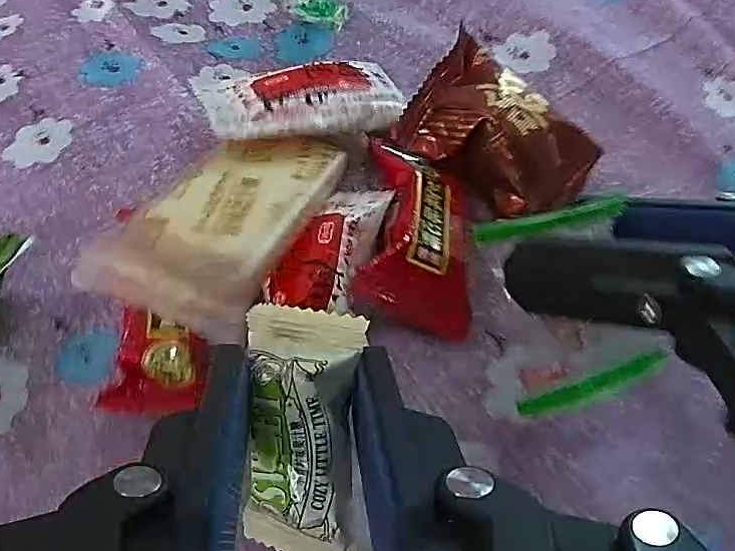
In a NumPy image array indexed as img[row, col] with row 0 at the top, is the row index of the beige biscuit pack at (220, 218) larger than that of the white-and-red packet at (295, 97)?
Yes

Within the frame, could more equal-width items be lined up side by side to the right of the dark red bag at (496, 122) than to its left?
No

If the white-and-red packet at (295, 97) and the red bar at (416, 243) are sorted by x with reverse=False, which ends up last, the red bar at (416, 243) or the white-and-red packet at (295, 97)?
The red bar

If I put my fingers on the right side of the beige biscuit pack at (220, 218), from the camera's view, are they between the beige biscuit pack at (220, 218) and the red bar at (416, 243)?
Yes

